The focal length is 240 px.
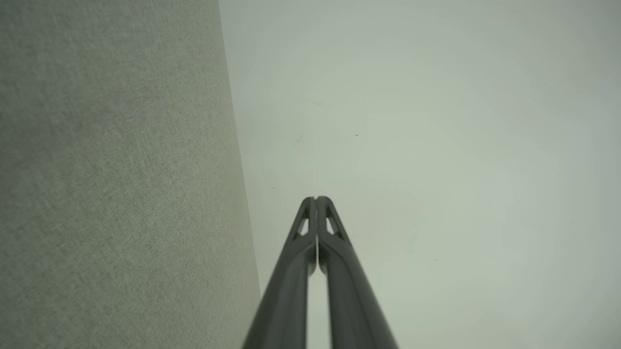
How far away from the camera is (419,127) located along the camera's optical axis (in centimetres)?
61.4

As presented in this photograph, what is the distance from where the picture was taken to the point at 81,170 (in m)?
0.12

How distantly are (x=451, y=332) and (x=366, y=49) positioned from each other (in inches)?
43.07

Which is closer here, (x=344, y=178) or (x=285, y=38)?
(x=285, y=38)

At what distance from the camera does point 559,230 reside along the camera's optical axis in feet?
2.19

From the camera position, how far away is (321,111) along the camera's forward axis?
611 mm

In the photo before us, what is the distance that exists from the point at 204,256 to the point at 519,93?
748mm

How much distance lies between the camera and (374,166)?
67.0 cm

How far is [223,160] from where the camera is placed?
30.0 centimetres

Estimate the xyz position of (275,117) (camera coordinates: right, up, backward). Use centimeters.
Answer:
(-8.3, 12.8, -62.2)

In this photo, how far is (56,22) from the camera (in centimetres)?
10.5

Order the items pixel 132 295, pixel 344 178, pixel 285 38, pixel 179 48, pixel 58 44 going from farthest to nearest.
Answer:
pixel 344 178, pixel 285 38, pixel 179 48, pixel 132 295, pixel 58 44

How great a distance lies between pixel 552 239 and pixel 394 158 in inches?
22.58

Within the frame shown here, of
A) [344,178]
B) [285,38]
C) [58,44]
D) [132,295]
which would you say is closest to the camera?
[58,44]

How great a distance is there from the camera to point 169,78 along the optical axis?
0.19 m

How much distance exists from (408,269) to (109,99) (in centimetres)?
91.1

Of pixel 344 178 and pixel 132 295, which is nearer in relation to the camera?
pixel 132 295

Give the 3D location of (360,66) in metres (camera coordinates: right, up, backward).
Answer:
(0.125, 0.236, -0.561)

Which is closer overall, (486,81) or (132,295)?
(132,295)

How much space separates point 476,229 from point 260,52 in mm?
798

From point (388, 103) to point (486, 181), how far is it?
14.43 inches

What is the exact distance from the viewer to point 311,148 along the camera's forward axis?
2.154 ft

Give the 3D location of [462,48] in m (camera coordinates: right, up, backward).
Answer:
(0.351, 0.268, -0.529)
